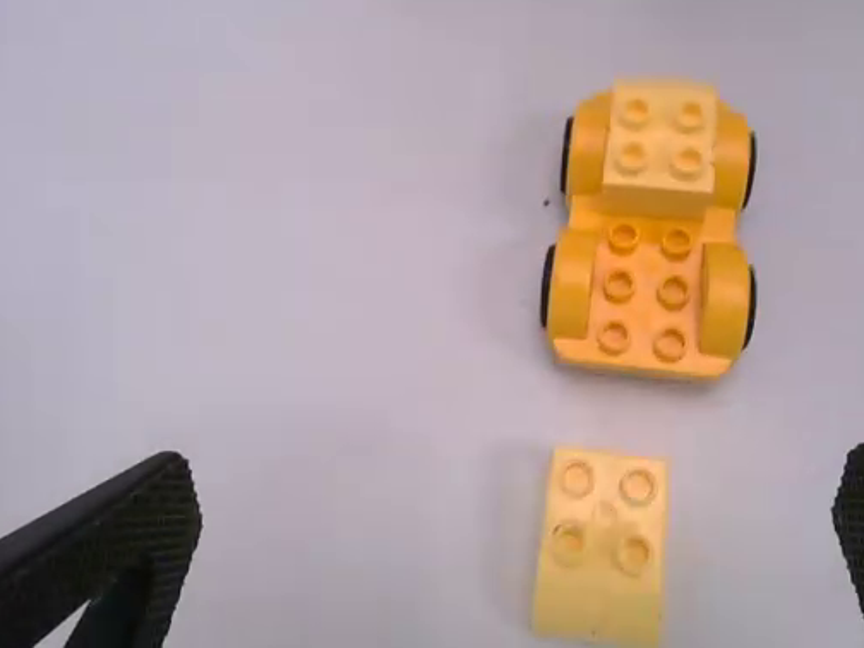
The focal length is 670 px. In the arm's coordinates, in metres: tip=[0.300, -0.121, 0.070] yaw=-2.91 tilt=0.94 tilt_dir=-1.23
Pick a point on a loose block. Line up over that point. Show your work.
Loose block: pixel (602, 564)
Going straight down, the gripper lands at: (568, 532)
Offset right in the image ~ 0.008 m
Offset up in the image ~ -0.008 m
Image right, in the arm's axes = (cos(yaw), sin(yaw)) = (cos(-2.91), sin(-2.91)) = (-0.973, -0.230)
Image up, in the arm's axes = (-sin(yaw), cos(yaw)) = (0.230, -0.973)
Move = offset right * image right + offset up * image up = 0.008 * (-0.973, -0.230) + (-0.008) * (0.230, -0.973) = (-0.010, 0.006) m
Target = tip + move = (0.300, -0.121) + (-0.010, 0.006) = (0.290, -0.115) m
Length of the move = sqrt((-0.010)**2 + 0.006**2) = 0.012 m
Lined up already (within 0.02 m)? 0.012 < 0.02, so yes
